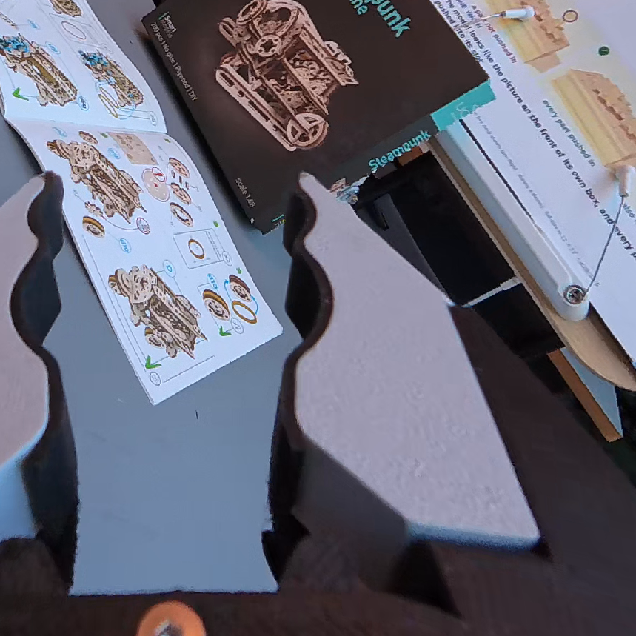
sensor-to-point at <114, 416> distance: 0.229 m.
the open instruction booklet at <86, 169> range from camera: 0.274 m.
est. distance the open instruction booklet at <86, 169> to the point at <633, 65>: 0.366 m.
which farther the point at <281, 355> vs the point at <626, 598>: The point at <281, 355>.
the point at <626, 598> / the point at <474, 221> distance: 1.266 m.
